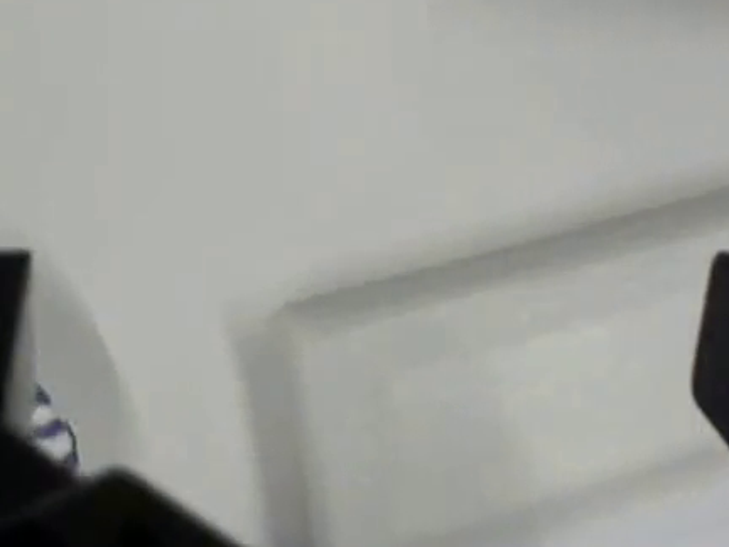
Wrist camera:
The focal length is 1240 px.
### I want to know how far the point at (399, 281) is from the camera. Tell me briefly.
The point at (399, 281) sits 42.5 centimetres from the camera.

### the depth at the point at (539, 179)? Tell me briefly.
From where the picture was taken, the point at (539, 179) is about 43.8 centimetres away.

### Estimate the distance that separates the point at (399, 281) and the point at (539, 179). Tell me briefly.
The point at (539, 179) lies at a distance from the point at (399, 281) of about 6.0 centimetres.

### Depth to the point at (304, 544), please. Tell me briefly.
In this image, the depth of the point at (304, 544) is roughly 43.9 centimetres.

